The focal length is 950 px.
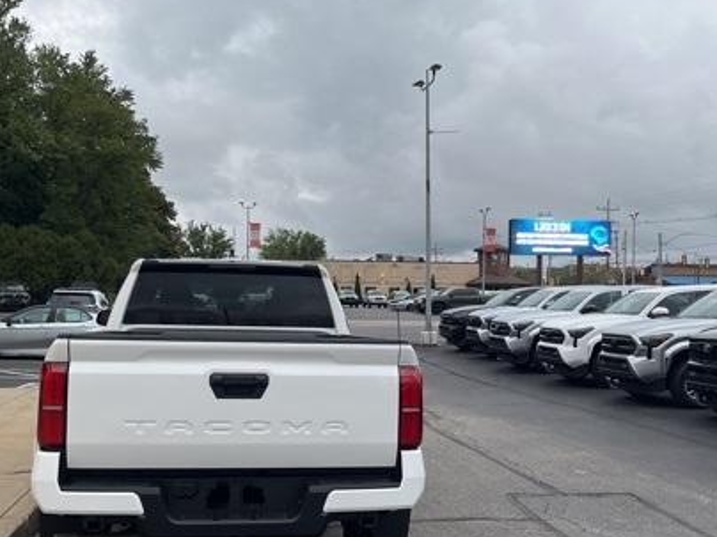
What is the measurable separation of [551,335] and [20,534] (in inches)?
481

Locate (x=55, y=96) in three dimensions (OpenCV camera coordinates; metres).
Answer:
(-21.19, -12.04, 66.12)

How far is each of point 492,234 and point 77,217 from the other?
96.0ft

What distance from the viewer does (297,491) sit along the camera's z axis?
183 inches

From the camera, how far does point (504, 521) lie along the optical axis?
7033mm

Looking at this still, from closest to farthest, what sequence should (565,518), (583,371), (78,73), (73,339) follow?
1. (73,339)
2. (565,518)
3. (583,371)
4. (78,73)

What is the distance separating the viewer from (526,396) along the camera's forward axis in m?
15.3

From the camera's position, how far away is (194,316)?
649 centimetres

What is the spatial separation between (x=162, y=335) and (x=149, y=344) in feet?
0.88

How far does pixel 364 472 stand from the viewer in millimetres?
4789

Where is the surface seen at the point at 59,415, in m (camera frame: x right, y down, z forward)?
(-1.41, 0.69, 4.41)

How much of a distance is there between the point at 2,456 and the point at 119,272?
5924 cm

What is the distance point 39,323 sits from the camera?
68.0 feet

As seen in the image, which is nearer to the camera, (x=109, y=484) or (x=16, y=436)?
(x=109, y=484)

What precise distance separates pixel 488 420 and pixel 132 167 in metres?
60.6

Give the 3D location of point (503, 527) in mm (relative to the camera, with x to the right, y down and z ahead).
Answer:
(1047, 1878, 6880)

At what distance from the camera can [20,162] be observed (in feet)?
211

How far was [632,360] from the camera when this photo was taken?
1382 centimetres

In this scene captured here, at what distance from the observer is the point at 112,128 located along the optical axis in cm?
6820

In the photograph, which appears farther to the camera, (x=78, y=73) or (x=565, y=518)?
(x=78, y=73)

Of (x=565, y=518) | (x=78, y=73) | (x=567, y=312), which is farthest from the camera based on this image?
(x=78, y=73)

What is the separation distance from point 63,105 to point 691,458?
6292 cm
